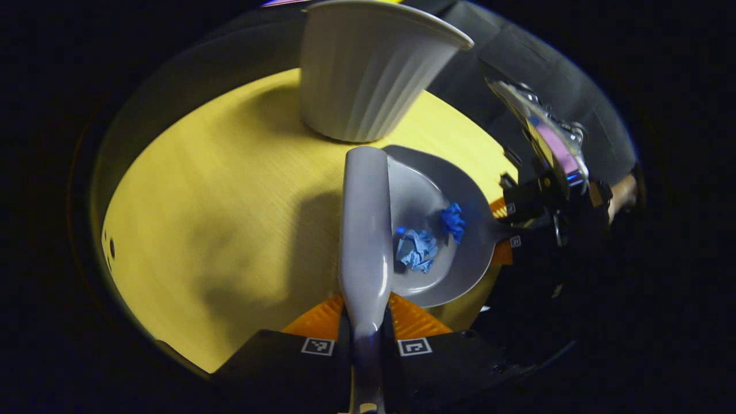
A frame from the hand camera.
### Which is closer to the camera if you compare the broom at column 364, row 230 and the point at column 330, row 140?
broom at column 364, row 230

